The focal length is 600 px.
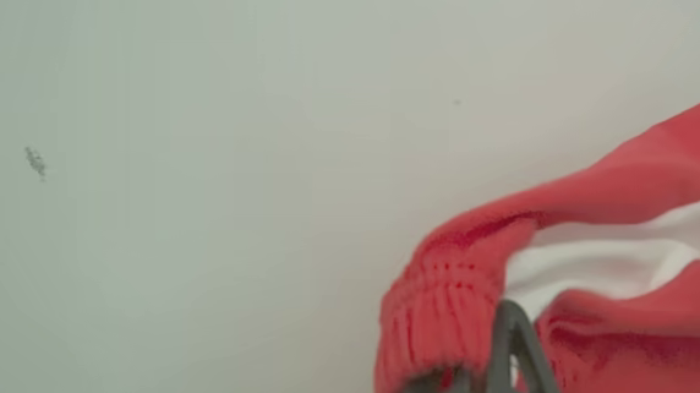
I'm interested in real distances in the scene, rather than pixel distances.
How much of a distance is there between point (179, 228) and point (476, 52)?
0.163 m

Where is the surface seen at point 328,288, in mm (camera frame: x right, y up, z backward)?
(-11, -45, -295)

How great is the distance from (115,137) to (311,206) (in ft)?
0.268

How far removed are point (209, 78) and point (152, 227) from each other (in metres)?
0.062

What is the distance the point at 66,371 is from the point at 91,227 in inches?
2.34

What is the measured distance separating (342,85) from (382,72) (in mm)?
20

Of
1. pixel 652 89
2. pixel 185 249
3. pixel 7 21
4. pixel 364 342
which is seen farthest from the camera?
pixel 652 89

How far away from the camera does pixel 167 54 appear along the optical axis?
24.5cm

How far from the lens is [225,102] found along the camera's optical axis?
0.843ft

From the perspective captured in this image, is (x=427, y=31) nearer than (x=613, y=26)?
Yes

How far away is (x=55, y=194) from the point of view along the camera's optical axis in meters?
0.237

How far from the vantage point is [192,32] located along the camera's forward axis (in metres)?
0.247

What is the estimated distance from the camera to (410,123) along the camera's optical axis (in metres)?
0.297

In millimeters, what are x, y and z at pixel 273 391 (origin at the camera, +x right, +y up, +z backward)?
(-38, -95, -293)

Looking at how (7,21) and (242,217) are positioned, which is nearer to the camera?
(7,21)

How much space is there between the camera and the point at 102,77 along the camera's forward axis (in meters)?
0.237

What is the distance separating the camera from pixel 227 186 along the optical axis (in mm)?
264

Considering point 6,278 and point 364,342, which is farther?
point 364,342

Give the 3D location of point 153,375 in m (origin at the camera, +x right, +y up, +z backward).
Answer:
(-0.084, -0.077, -0.266)

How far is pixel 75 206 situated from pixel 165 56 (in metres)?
0.064

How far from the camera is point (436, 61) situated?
29.6 cm

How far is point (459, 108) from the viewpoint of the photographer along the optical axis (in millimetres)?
308

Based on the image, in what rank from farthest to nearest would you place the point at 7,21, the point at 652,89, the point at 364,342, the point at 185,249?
the point at 652,89, the point at 364,342, the point at 185,249, the point at 7,21
